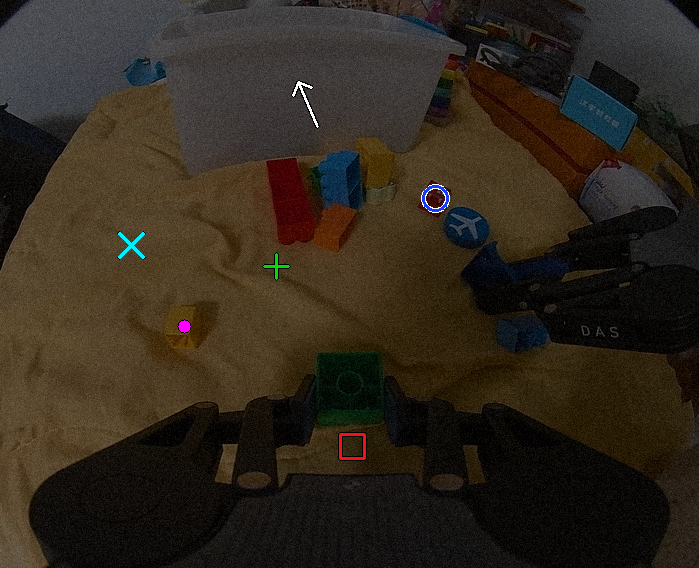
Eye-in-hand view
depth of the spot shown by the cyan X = 18.8 centimetres
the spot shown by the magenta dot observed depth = 15.1 centimetres
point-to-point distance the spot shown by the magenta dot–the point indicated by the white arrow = 19.0 centimetres
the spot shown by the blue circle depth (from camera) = 23.7 centimetres
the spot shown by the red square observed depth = 14.1 centimetres
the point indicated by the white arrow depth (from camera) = 19.9 centimetres
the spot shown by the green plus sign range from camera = 19.8 centimetres
